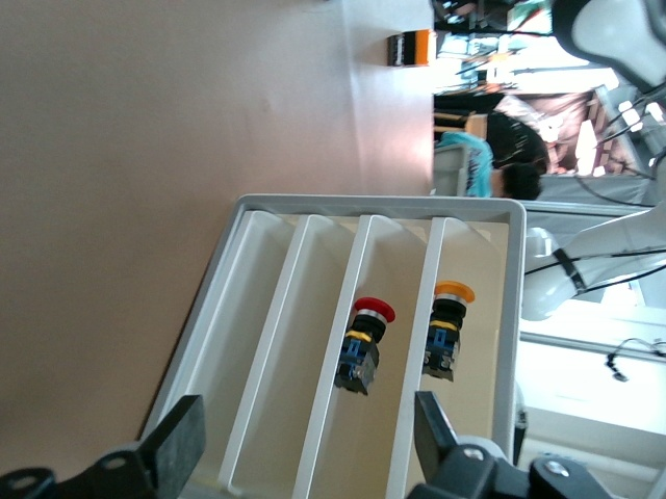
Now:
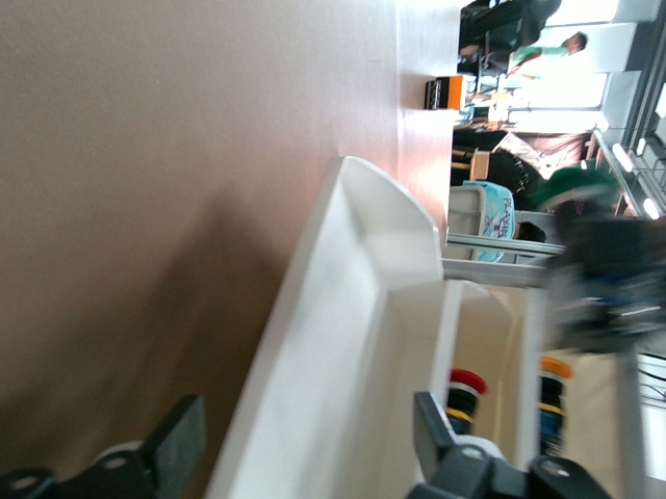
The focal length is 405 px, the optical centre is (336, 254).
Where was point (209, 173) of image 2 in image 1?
[103, 115]
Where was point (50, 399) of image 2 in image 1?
out of view
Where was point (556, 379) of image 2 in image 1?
[458, 302]
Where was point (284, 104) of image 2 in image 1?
[193, 52]
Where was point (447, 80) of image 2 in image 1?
[413, 34]
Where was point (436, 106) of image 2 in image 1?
[400, 62]
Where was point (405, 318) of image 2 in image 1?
[338, 260]
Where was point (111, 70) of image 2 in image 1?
out of view
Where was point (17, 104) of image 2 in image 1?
out of view
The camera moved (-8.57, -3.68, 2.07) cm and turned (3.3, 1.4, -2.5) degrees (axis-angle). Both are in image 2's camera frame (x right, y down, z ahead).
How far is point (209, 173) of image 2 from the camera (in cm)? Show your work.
Same point in image 1: (103, 115)
Lens distortion: small
Without the rotation = (103, 115) rotated by (-3.3, -1.4, 2.5) degrees = (100, 129)
Disparity in x = 100 − 209 = -109 px
Pixels from centre = 100 − 336 = -236 px
Depth = (focal length × move right − pixels from centre × move ahead) ÷ disparity = (405 × (-8.57) − (-236) × 2.07) ÷ (-109) = (-3470.85 − (-488.52)) ÷ (-109) = -2982.33 ÷ (-109) = 27.4 cm
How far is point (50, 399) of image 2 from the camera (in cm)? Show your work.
Same point in image 1: out of view, so can't triangulate
Depth by eye ≈ 18.5 cm
